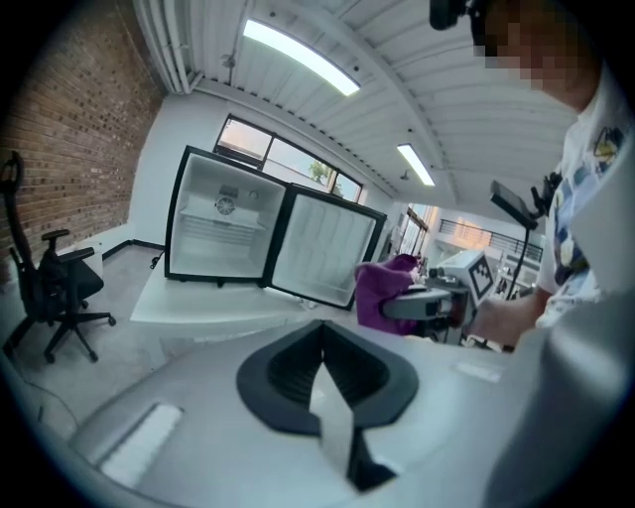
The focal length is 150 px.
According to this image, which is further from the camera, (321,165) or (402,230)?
(402,230)

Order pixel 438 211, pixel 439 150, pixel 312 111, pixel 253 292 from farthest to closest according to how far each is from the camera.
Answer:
pixel 438 211 > pixel 312 111 > pixel 439 150 > pixel 253 292

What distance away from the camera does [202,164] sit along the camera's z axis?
1.352 feet

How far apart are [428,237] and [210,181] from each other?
5221 millimetres

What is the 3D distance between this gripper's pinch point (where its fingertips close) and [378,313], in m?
0.122

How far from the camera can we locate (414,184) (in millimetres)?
3130

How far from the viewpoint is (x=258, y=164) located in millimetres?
2342

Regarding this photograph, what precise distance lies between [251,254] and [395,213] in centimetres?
461.6

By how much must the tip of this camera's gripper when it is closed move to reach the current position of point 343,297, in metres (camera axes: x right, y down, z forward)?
(0.092, 0.141, 0.481)

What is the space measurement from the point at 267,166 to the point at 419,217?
4.462 metres

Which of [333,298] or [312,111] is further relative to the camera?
[312,111]

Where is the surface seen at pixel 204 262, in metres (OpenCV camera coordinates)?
(-0.486, 0.055, 0.546)

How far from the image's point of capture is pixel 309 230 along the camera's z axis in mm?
557

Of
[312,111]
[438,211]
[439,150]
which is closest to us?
[439,150]

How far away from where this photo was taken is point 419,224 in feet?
13.797

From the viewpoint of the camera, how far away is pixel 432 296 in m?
0.176

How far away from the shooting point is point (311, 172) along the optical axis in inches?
118.27

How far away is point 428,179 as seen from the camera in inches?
80.87

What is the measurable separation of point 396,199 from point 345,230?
4080 millimetres

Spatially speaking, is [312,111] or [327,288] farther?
[312,111]

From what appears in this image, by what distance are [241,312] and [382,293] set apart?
443 mm

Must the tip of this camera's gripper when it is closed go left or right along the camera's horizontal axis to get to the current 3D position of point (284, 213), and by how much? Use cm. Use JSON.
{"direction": "left", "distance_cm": 13.8}

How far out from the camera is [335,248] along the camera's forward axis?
0.567 m

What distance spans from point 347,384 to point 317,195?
0.541 m

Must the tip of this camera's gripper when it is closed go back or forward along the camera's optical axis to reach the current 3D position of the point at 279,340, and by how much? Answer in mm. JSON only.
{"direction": "back", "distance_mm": 34}

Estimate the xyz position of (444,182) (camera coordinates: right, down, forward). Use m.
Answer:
(2.419, -1.303, 2.246)

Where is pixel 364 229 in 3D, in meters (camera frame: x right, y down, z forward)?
(0.172, -0.076, 0.553)
